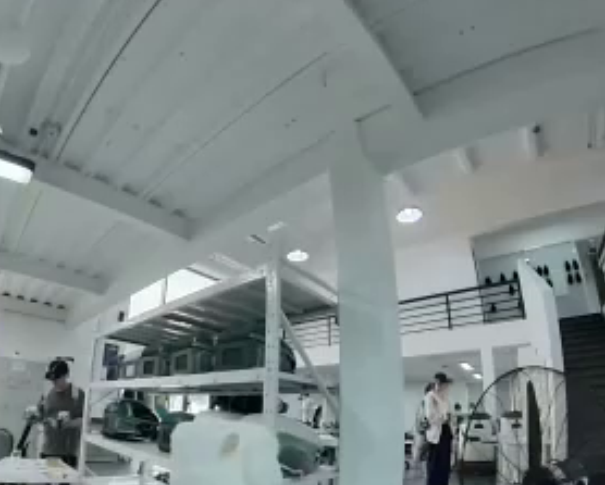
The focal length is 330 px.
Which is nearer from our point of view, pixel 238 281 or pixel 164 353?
pixel 238 281

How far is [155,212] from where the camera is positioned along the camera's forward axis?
2.45 meters

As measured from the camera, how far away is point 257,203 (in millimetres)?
2226

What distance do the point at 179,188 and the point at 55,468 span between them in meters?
2.22

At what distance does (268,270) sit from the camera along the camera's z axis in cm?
128.0

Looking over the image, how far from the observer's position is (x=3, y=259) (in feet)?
9.05

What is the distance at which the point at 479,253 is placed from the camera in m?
6.33

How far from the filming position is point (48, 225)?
2512mm

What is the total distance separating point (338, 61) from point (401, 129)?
451 millimetres

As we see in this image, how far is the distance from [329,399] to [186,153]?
1691mm

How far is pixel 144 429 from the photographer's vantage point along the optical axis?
176.7 cm

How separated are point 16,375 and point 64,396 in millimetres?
2756

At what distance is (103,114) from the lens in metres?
1.70

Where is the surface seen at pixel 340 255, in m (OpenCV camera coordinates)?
(0.185, 0.060, 1.648)

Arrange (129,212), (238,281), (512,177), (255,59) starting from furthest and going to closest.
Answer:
(512,177), (129,212), (255,59), (238,281)

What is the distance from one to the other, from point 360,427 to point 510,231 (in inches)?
242.81

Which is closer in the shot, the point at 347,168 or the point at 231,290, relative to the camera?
the point at 231,290

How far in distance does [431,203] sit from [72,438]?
21.605 ft

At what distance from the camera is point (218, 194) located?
2.46 meters

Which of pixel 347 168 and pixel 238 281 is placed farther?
pixel 347 168

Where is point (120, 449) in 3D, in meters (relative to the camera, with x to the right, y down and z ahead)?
(-1.037, 1.159, 1.437)

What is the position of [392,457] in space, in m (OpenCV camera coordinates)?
(0.419, 0.857, 1.179)

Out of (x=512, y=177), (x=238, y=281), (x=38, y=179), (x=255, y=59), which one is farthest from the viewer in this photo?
(x=512, y=177)
